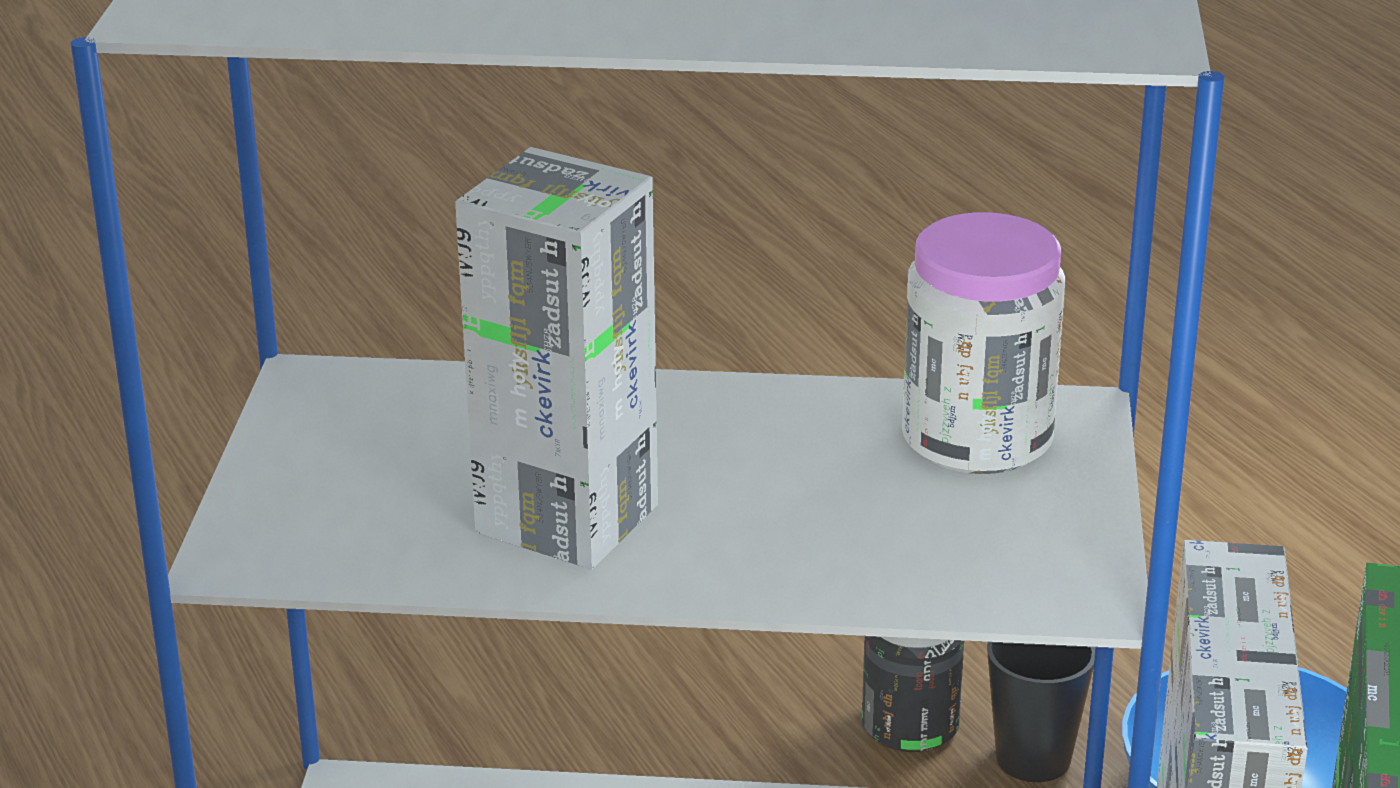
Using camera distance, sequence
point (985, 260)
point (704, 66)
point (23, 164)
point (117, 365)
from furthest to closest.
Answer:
point (23, 164)
point (985, 260)
point (117, 365)
point (704, 66)

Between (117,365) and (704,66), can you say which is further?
(117,365)

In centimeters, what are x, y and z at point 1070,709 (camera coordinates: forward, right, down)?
(167.7, 23.6, 20.1)

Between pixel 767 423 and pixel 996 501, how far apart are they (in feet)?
0.483

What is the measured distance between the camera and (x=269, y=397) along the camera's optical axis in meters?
1.525

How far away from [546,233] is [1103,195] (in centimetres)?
123.8

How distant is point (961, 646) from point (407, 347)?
0.673m

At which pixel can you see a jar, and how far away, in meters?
(983, 342), 1.401 meters

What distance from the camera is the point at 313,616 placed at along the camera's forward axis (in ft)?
6.145

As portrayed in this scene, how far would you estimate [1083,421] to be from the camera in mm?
1497

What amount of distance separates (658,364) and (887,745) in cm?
53.2

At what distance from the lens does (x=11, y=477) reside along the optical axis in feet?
6.665

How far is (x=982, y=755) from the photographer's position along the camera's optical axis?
5.692 feet

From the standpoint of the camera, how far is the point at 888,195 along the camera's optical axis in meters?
2.434

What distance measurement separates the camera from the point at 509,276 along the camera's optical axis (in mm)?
1307

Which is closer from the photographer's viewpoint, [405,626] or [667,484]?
[667,484]

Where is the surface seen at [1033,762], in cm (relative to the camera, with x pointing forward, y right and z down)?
(170.0, 21.6, 23.8)

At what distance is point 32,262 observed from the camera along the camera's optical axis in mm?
2332
